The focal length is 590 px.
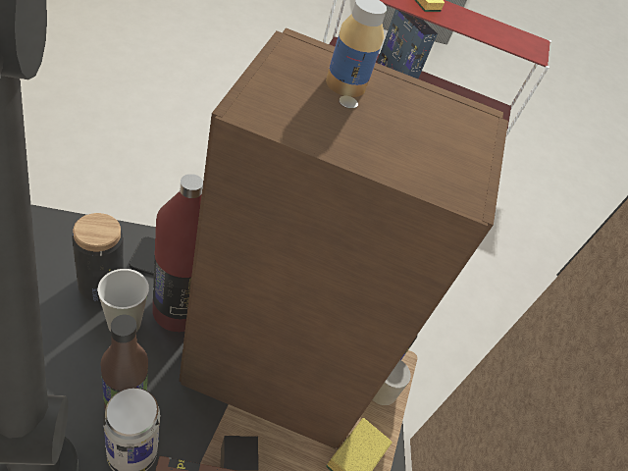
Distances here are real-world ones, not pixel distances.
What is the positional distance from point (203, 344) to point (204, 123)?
1.891 metres

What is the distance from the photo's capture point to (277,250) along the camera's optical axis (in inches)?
24.73

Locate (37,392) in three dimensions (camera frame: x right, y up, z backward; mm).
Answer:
(-292, -166, -620)

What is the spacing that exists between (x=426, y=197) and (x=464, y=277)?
1878 mm

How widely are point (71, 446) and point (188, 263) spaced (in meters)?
0.291

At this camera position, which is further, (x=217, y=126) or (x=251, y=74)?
(x=251, y=74)

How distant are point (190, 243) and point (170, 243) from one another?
2.9 centimetres

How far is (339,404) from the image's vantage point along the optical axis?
81.3 cm

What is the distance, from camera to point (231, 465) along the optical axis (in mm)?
812

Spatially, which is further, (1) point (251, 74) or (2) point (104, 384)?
(2) point (104, 384)

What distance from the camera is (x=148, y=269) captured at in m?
1.036

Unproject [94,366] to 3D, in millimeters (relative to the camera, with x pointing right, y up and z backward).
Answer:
(-340, -203, -909)

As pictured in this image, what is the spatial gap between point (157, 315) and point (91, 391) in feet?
0.500

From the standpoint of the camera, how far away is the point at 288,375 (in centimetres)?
80.0

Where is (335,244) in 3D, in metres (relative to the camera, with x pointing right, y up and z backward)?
(0.021, -0.009, -0.594)

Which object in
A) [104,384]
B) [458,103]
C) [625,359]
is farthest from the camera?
[625,359]

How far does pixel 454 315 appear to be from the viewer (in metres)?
2.187

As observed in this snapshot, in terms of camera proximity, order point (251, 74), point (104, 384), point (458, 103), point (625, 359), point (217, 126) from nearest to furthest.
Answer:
point (217, 126)
point (251, 74)
point (458, 103)
point (104, 384)
point (625, 359)

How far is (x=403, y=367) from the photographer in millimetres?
956

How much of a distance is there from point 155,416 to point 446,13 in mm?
1658

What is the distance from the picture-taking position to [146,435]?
0.734 meters

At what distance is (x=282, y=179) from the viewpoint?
555 mm

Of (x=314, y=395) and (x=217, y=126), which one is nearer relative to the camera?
(x=217, y=126)
